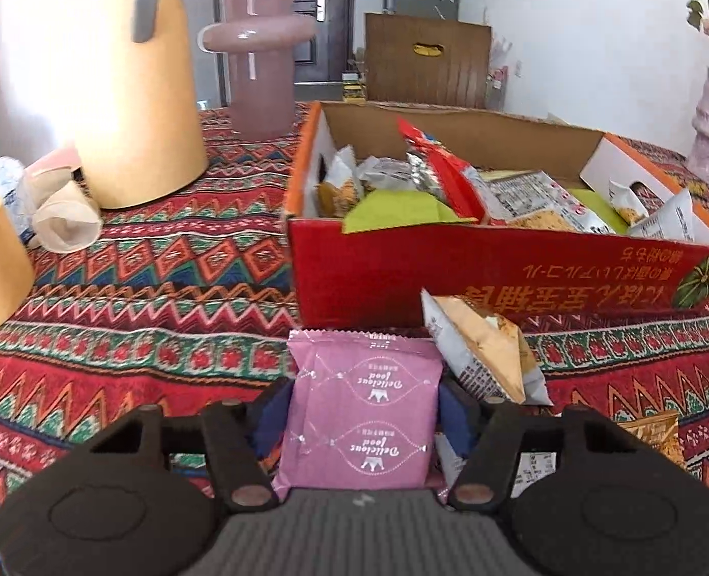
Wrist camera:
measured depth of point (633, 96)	32.9 inches
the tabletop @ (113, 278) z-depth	9.5 inches
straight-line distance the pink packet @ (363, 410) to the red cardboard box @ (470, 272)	3.7 inches
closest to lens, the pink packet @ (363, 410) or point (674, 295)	The pink packet @ (363, 410)
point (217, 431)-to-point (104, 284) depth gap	6.1 inches
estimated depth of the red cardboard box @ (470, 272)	7.1 inches
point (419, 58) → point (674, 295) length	42.2 inches
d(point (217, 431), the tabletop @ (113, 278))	8.6 inches
